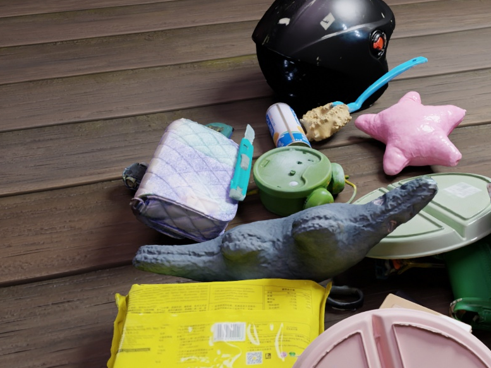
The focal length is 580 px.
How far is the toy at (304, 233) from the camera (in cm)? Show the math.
Edges: (133, 265), (437, 191)
True span parallel to the image plane ≈ 36.9 cm
Apparent span = √((437 − 133)² + (265 − 191)²) = 313 px
Distance from the camera = focal length × true span / apparent span = 580 × 36.9 / 313 = 68.4 cm
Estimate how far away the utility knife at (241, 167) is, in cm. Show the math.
Edges: (252, 127), (235, 200)
True span parallel to the image plane ≈ 11.2 cm
Apparent span = √((252 − 235)² + (200 − 127)²) = 75 px
Distance from the camera = focal length × true span / apparent span = 580 × 11.2 / 75 = 86.6 cm
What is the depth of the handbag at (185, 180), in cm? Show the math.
Edges: (218, 131), (169, 236)
True span parallel to the image plane ≈ 16.7 cm
Apparent span = √((218 − 169)² + (236 − 131)²) = 116 px
Distance from the camera = focal length × true span / apparent span = 580 × 16.7 / 116 = 83.5 cm
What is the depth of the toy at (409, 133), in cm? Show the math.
Edges: (354, 121), (462, 121)
True span parallel to the image plane ≈ 17.6 cm
Apparent span = 462 − 354 = 108 px
Distance from the camera = focal length × true span / apparent span = 580 × 17.6 / 108 = 94.5 cm
